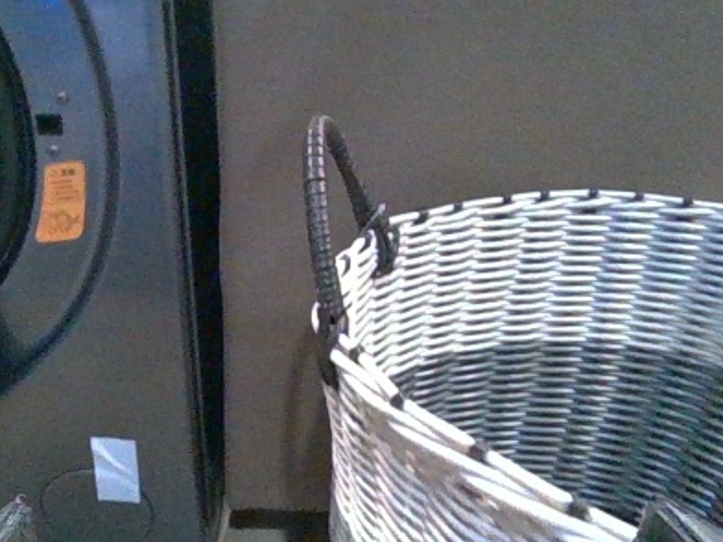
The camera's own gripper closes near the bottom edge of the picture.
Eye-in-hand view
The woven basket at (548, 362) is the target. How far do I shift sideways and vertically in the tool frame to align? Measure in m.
right by 0.181 m and down by 0.178 m
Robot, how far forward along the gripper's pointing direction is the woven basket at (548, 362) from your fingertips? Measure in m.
0.342 m
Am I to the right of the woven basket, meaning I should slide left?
nope
